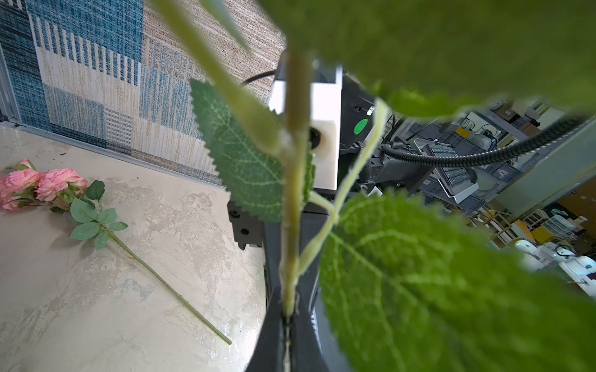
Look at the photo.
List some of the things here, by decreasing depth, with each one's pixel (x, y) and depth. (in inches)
patterned fabric panel: [109, 74]; 20.1 in
pink artificial flower: [51, 183]; 15.5 in

